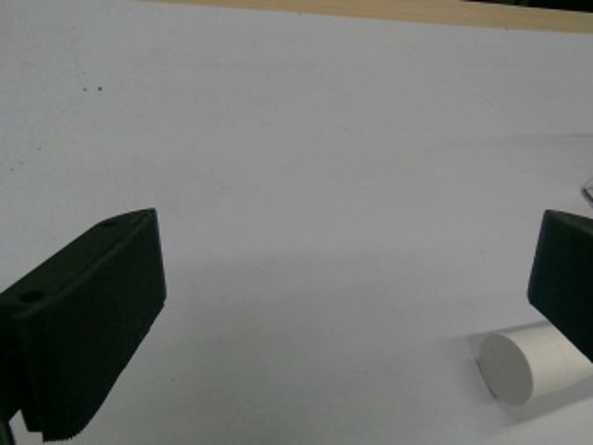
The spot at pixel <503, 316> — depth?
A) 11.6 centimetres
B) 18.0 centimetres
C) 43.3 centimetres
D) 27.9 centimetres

B)

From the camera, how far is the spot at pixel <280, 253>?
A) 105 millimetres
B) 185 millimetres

B)

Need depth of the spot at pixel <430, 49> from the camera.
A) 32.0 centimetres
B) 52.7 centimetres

A)

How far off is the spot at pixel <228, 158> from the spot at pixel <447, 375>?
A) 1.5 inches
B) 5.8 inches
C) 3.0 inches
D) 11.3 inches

B)

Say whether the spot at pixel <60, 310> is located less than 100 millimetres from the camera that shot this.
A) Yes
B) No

A)

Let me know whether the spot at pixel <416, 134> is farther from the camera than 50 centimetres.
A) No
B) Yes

A)

